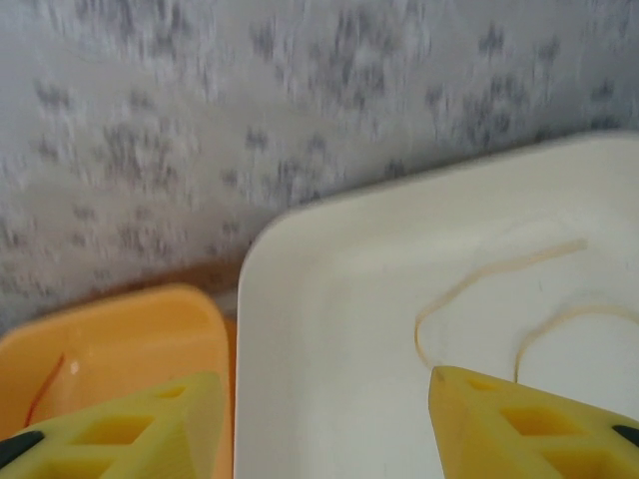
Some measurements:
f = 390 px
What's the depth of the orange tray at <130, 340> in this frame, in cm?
33.3 cm.
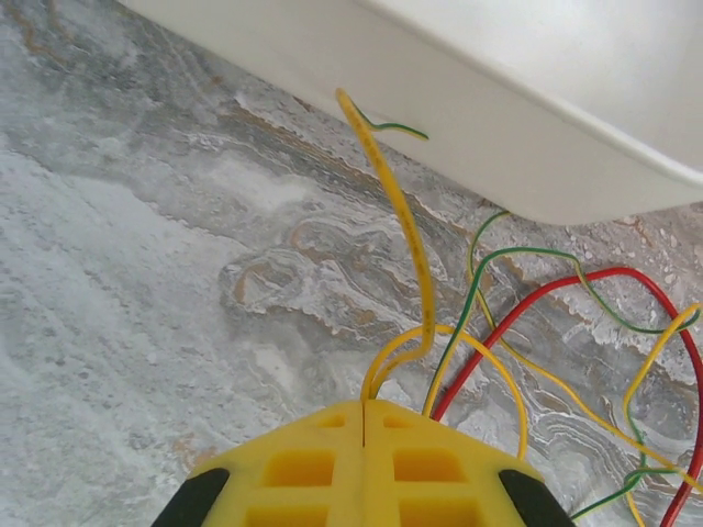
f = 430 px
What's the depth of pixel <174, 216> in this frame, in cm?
14.9 cm.
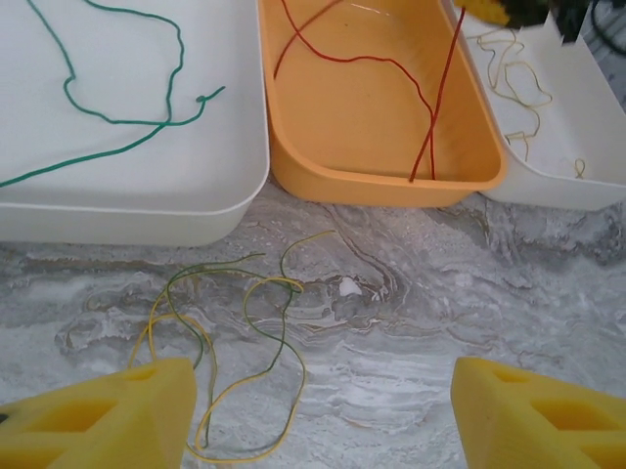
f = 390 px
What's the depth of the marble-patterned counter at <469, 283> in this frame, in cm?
39.9 cm.
